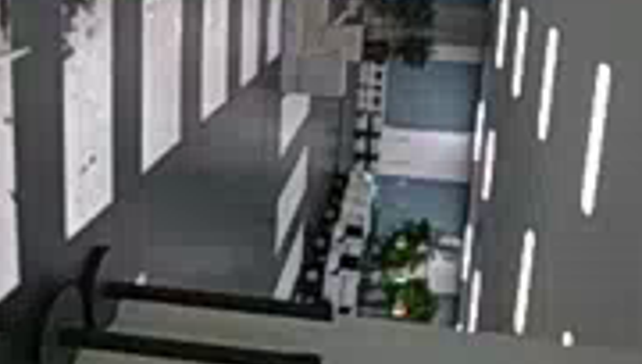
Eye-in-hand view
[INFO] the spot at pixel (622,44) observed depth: 5.84 metres
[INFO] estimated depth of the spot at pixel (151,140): 3.39 metres
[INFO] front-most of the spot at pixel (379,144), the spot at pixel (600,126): The spot at pixel (600,126)
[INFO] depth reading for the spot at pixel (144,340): 2.53 metres
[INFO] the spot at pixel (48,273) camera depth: 2.49 metres
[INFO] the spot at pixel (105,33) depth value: 2.70 metres
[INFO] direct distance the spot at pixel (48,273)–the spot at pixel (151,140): 1.03 metres
